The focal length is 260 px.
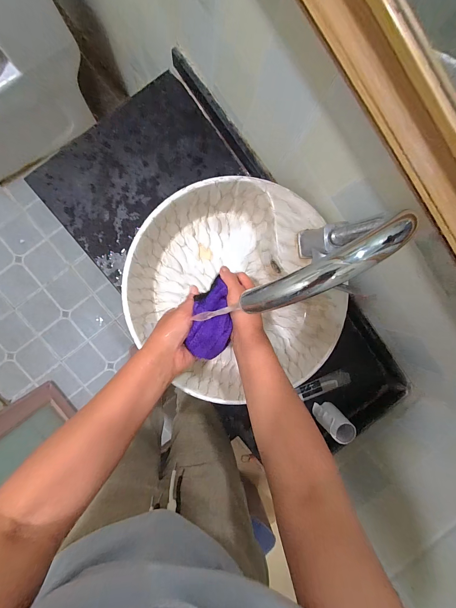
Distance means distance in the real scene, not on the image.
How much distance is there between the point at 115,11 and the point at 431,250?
0.951 m

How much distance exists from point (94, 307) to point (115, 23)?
3.125ft

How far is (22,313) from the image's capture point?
3.734ft

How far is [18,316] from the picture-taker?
1139 millimetres

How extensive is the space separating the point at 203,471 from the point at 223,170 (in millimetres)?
632

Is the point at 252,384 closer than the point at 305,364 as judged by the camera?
Yes

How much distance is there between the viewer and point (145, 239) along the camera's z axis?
1.482 feet

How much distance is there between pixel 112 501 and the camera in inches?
15.99

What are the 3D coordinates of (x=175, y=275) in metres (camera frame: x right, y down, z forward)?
(-0.108, -0.059, 0.541)

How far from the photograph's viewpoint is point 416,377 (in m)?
0.559

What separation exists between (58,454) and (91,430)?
0.108ft

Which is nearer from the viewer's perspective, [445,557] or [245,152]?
[445,557]

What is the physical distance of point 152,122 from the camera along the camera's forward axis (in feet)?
1.837

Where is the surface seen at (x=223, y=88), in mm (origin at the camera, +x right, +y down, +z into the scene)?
(-8, -403, 492)

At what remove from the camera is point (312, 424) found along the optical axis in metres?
0.326

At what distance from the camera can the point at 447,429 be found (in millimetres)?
495

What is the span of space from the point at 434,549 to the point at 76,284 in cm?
131.2

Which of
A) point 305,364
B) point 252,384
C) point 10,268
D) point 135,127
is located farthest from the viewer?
point 10,268

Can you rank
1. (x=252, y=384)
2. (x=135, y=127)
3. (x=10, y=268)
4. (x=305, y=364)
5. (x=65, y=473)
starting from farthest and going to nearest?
(x=10, y=268) → (x=135, y=127) → (x=305, y=364) → (x=252, y=384) → (x=65, y=473)

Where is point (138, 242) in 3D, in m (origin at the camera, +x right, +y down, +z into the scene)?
(-0.151, -0.104, 0.442)

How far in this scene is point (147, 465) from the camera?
54.0 cm

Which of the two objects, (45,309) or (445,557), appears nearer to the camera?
(445,557)

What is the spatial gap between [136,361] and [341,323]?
1.175 ft
